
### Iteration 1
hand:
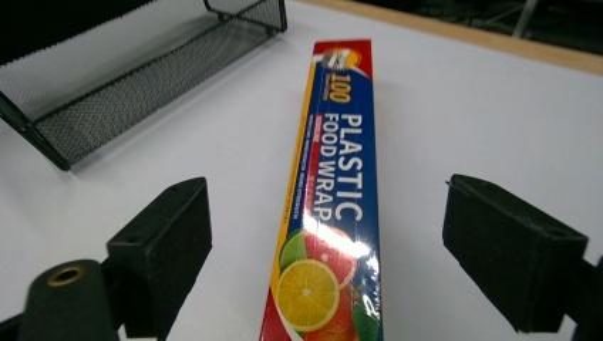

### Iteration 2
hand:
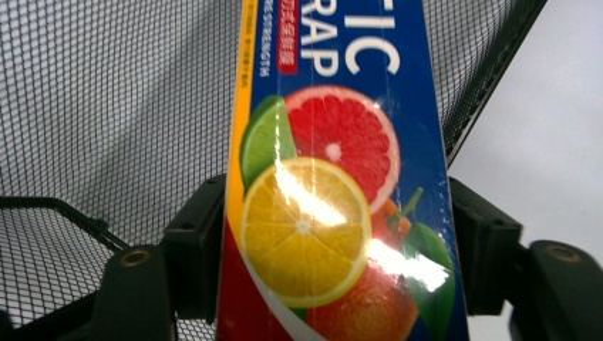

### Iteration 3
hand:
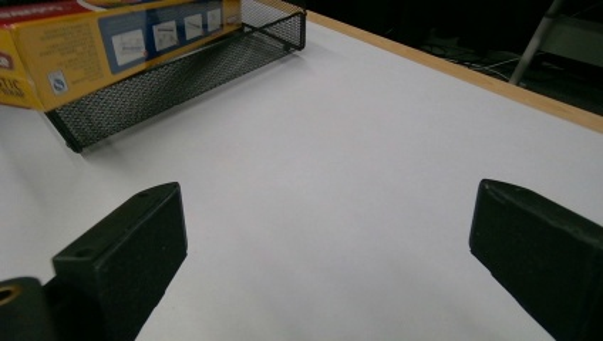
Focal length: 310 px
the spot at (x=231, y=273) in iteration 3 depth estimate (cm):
21.4
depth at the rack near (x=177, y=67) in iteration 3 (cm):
31.6
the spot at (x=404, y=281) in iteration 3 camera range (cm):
21.1
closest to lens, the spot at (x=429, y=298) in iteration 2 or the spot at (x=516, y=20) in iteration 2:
spot at (x=429, y=298) in iteration 2
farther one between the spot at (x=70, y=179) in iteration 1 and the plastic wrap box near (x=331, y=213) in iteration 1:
spot at (x=70, y=179) in iteration 1
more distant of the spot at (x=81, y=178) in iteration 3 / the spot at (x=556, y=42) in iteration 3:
spot at (x=556, y=42) in iteration 3
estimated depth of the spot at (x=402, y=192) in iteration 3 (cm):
26.5
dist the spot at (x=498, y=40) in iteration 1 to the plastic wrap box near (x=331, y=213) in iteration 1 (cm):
34.4
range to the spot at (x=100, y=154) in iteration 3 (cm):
29.4
